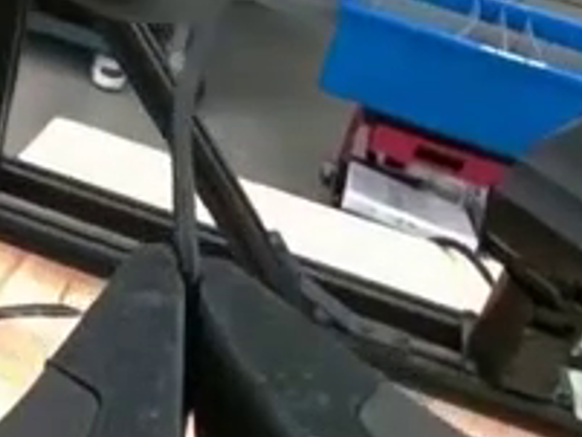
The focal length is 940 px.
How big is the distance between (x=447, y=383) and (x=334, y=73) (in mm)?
1465

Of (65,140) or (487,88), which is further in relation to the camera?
(487,88)

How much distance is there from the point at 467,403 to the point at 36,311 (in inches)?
10.34

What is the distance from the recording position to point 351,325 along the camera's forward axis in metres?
0.597

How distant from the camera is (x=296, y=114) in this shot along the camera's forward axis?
8.733 feet

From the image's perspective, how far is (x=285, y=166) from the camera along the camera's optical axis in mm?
2384

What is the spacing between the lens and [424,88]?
196.7 centimetres

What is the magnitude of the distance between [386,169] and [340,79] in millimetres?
312

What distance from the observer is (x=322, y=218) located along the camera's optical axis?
0.744 metres

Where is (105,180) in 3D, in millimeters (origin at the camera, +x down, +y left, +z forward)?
(-27, 137, 683)

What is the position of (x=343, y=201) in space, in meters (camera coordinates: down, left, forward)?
(-0.042, -0.106, 2.169)

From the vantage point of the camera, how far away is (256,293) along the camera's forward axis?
0.096m

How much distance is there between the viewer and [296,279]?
583 millimetres

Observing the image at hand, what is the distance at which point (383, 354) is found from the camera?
596 mm

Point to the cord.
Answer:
[186, 198]

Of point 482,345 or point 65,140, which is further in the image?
point 65,140

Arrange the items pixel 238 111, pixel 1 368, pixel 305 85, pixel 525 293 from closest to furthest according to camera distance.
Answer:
pixel 1 368 → pixel 525 293 → pixel 238 111 → pixel 305 85
